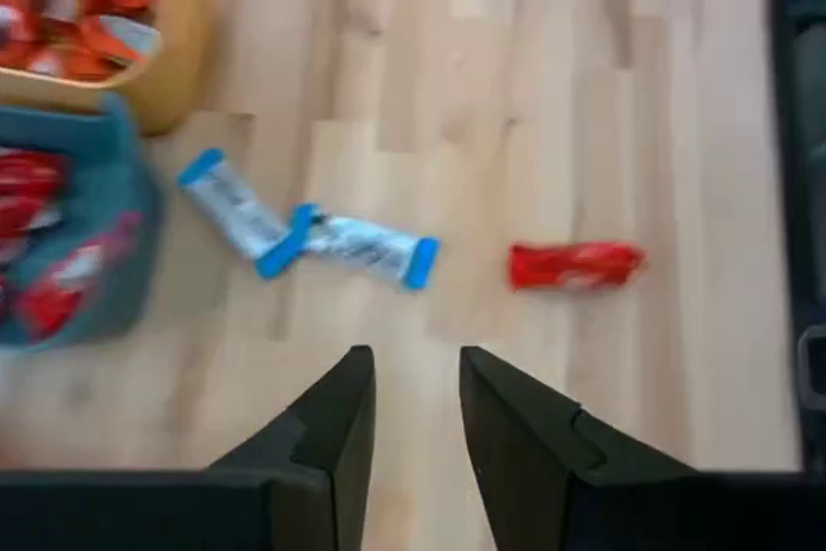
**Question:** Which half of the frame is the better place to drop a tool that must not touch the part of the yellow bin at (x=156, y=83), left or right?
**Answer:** right

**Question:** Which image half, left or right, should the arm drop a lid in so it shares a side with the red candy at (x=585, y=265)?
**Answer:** right

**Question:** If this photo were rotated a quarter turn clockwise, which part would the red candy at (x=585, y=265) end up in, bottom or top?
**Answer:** bottom

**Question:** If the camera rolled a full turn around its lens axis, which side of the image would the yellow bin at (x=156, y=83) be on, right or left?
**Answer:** left

